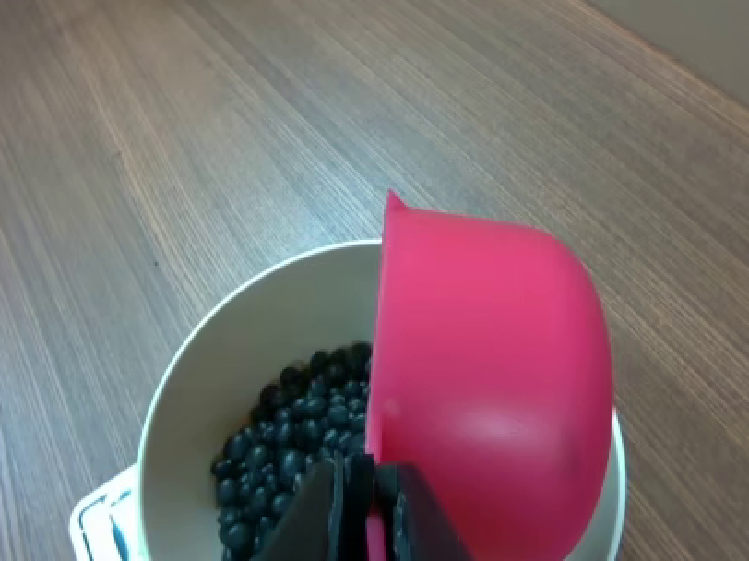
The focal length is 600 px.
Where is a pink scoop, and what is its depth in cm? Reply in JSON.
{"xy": [491, 375], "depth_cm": 11.5}
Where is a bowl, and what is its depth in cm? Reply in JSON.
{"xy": [303, 309], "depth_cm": 26.5}
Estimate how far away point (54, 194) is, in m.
0.437
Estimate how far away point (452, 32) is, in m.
0.475
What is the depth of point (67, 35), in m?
0.542
